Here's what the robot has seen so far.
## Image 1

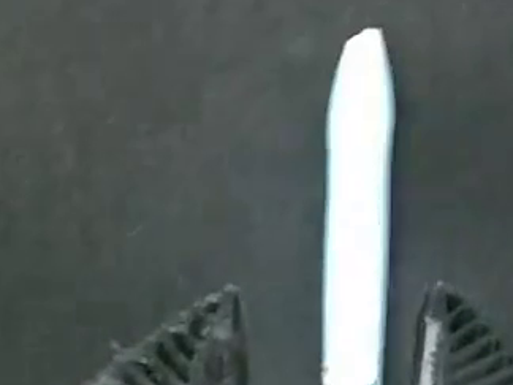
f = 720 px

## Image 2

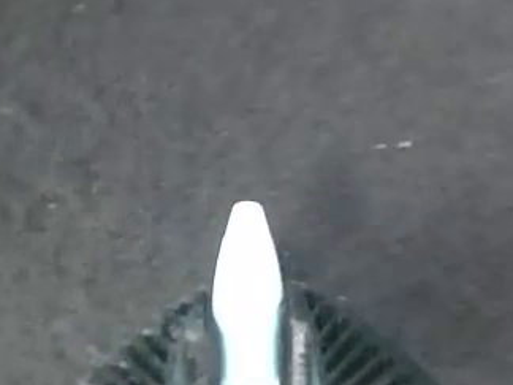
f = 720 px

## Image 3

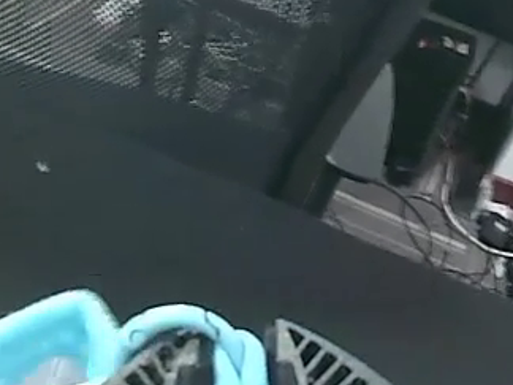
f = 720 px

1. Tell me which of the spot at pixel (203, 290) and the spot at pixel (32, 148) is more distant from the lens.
spot at pixel (32, 148)
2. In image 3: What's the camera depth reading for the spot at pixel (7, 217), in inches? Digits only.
16.7
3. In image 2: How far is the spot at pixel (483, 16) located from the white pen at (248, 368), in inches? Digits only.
2.9
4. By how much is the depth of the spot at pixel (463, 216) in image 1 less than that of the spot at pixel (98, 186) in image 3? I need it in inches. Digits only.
11.6
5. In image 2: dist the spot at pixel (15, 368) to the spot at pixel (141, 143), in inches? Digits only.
2.2
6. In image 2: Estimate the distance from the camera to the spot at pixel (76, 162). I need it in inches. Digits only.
5.3
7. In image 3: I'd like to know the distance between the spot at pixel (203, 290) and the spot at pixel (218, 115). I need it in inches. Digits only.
6.3
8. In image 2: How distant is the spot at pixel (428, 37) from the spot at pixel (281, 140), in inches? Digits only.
1.3
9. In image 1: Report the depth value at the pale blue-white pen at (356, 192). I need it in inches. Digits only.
6.2
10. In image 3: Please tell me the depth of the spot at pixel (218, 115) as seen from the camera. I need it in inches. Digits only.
20.6
